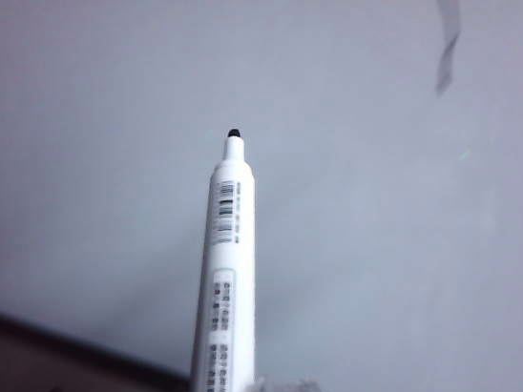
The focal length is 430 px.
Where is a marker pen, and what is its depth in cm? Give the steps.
Position in the image: (223, 350)
Opposite edges: (199, 292), (253, 297)
Size in the image = √((253 - 199)² + (297 - 292)²) = 54 px
Physical size ≈ 1.3 cm
Depth = focal length · physical size / size in the image = 430 · 1.3 / 54 = 10.4 cm
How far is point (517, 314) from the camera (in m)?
0.379
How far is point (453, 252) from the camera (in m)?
0.379
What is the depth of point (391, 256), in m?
0.404
